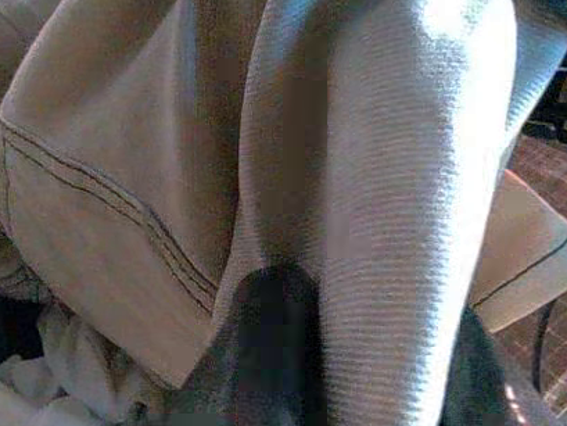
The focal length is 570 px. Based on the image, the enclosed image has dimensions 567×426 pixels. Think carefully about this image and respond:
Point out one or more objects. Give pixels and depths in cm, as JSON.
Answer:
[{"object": "cloth", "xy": [394, 251], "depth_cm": 6.4}]

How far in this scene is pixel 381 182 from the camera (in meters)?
0.068

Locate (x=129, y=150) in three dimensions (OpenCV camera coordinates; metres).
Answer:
(-0.033, -0.013, 0.121)

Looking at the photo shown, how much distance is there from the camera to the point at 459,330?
6.7 cm

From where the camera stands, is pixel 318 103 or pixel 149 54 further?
pixel 149 54

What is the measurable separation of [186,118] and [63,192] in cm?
4.8

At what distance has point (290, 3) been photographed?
83 millimetres

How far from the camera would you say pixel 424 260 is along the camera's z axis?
63mm

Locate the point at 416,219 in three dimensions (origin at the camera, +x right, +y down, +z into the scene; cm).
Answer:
(1.5, 0.1, 6.5)

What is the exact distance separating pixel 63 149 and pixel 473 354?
0.355 feet

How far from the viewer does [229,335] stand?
70 mm

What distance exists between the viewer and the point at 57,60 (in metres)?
0.129

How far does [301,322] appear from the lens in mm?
71

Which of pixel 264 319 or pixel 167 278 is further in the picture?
pixel 167 278

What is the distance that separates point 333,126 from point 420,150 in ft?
0.054

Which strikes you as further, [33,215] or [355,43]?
[33,215]

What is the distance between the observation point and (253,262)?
96 millimetres

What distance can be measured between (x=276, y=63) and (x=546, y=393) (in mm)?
448
